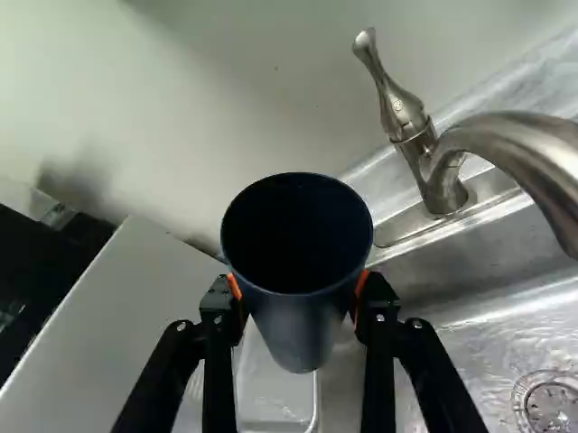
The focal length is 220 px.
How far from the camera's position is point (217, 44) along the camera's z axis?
0.960 feet

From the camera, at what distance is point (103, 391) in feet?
0.974

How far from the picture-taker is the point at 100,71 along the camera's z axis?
316mm

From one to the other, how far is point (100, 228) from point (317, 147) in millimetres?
440

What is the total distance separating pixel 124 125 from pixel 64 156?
0.550 ft

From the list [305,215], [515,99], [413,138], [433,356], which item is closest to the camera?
[433,356]

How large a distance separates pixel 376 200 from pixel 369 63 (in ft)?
0.865

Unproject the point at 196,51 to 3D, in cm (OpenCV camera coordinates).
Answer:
(-14.1, -24.5, 29.9)

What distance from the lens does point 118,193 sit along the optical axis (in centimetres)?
48.2

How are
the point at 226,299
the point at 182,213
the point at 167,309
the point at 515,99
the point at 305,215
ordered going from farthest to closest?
the point at 182,213, the point at 167,309, the point at 515,99, the point at 305,215, the point at 226,299

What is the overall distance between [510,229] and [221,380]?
0.395 meters

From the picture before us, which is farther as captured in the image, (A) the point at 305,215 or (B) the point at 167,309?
(B) the point at 167,309

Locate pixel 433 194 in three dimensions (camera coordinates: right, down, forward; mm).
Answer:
(192, -45, 305)

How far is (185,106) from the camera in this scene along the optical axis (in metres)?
0.351

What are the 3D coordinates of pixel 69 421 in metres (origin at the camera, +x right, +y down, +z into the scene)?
(-0.290, 0.250, 0.259)

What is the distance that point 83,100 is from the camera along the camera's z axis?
34.4cm

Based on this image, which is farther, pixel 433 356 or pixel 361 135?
pixel 361 135

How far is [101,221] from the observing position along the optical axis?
1.397 ft

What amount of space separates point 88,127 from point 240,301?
46.8cm

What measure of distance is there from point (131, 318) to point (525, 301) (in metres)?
0.668

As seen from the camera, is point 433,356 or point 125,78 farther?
point 125,78

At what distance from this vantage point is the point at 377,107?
1.131ft

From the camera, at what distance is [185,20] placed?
275 millimetres
